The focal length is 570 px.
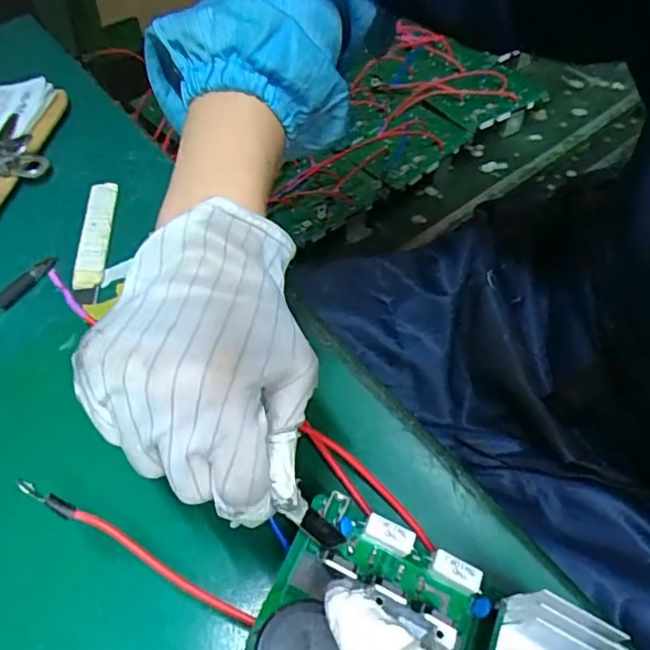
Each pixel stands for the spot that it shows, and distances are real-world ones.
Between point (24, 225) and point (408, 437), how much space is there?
0.36 meters

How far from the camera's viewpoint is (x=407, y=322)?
18.45 inches

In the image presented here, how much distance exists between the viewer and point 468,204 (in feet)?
2.58

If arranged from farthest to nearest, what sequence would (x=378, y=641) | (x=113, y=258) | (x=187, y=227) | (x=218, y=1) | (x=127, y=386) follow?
1. (x=113, y=258)
2. (x=218, y=1)
3. (x=187, y=227)
4. (x=127, y=386)
5. (x=378, y=641)

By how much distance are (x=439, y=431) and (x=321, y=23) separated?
314mm

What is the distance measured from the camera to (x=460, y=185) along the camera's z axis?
32.55 inches

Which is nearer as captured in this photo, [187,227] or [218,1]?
[187,227]

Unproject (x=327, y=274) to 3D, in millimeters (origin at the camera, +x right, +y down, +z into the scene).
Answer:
(2, -44, 498)

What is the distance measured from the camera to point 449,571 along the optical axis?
9.86 inches

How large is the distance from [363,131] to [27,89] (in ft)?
1.54

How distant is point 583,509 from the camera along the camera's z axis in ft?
1.26

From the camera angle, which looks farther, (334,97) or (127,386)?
(334,97)

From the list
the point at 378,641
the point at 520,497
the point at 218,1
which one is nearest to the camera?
the point at 378,641

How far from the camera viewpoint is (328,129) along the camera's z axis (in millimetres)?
319

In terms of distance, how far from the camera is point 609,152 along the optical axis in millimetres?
1012

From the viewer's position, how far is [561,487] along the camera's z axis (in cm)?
39.4

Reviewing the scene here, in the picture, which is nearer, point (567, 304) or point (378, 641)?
point (378, 641)

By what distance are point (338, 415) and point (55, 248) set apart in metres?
0.28

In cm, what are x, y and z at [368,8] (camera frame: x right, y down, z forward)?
(2.3, -16.3, 29.4)

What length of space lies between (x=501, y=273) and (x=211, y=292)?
1.019 ft

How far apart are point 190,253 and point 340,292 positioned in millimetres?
245

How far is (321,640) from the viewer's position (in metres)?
0.19

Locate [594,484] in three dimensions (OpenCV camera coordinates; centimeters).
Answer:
(18.5, 11.0, 39.2)
